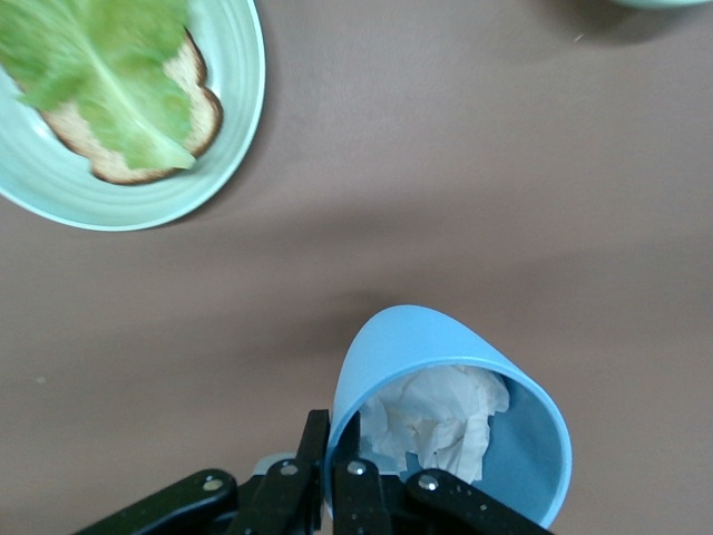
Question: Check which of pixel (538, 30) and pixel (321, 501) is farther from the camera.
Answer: Pixel (538, 30)

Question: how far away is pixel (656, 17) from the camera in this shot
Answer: 272 millimetres

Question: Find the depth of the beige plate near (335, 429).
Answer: No beige plate visible

